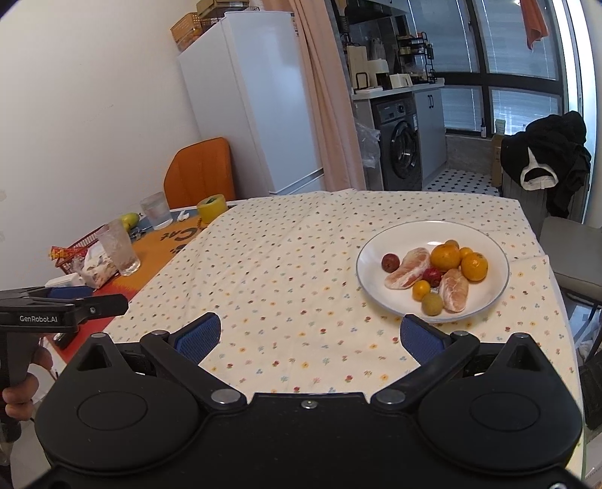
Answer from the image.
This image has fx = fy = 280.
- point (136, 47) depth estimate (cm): 96.3
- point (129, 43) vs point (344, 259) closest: point (344, 259)
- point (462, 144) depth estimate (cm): 234.4
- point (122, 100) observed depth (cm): 103.1
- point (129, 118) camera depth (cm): 109.6
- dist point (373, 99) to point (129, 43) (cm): 147.5
